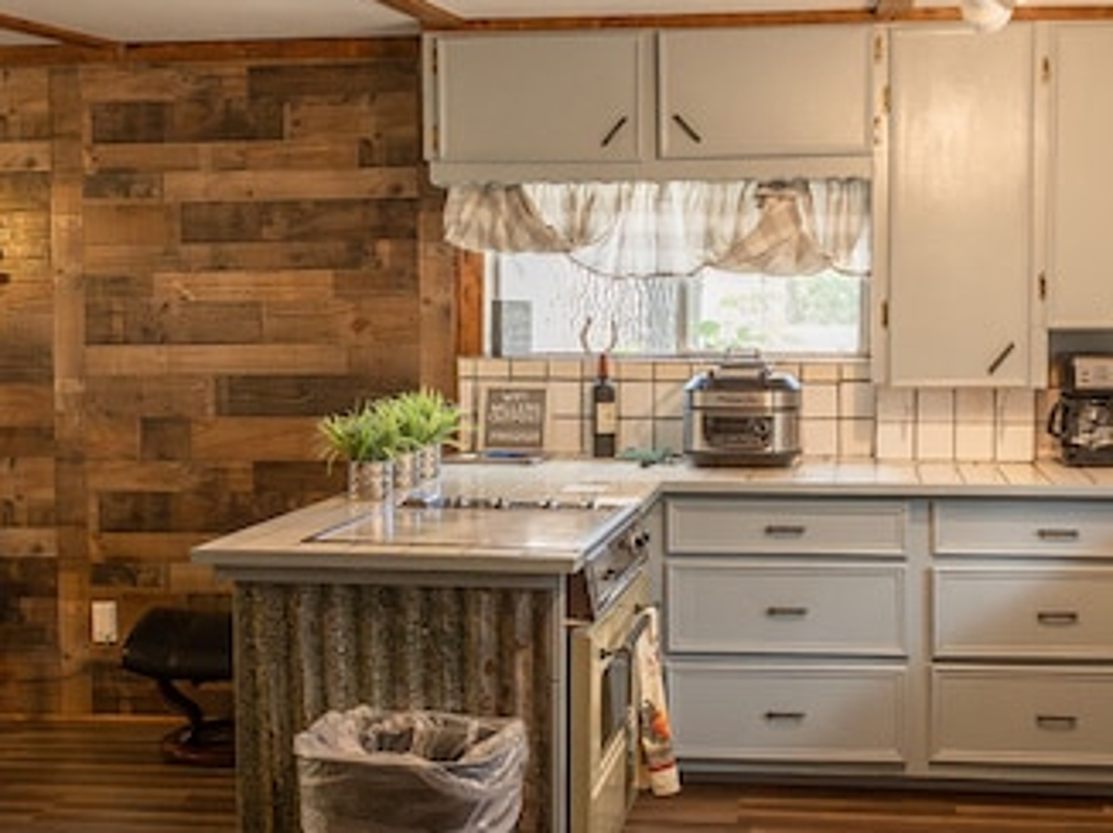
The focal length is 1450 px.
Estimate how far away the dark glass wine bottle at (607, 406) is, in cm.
453.1
